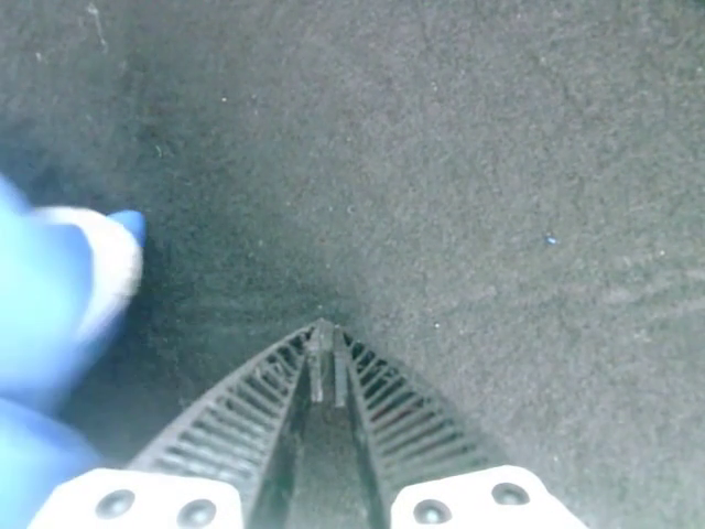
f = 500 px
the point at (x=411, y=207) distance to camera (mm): 139
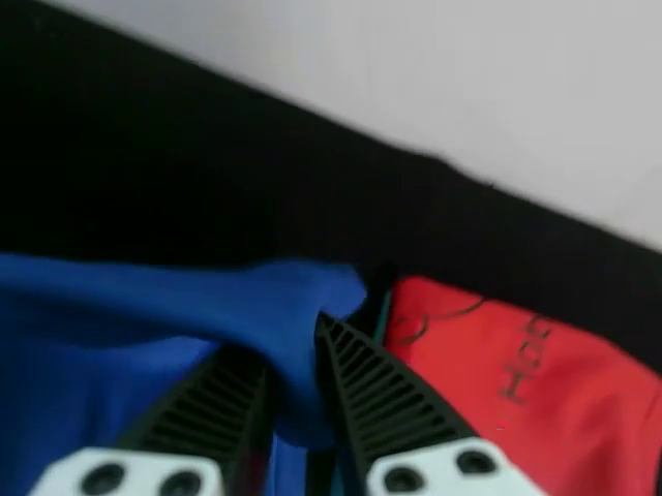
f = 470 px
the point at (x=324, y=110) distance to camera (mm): 340
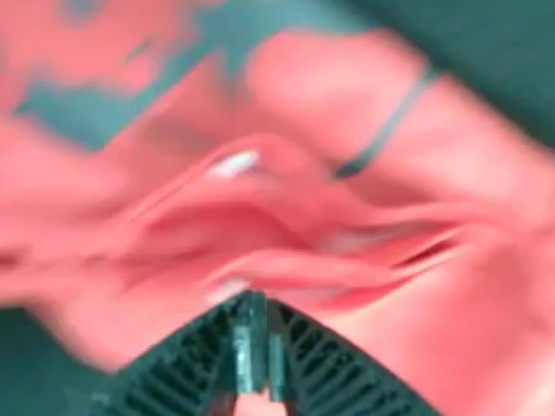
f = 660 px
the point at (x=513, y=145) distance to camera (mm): 197
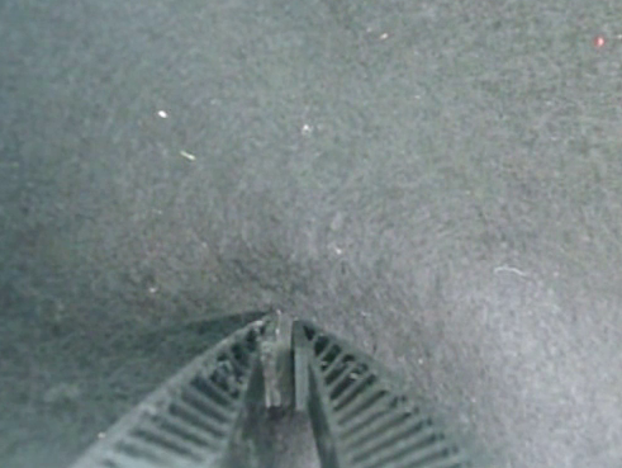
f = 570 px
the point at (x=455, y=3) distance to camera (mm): 158
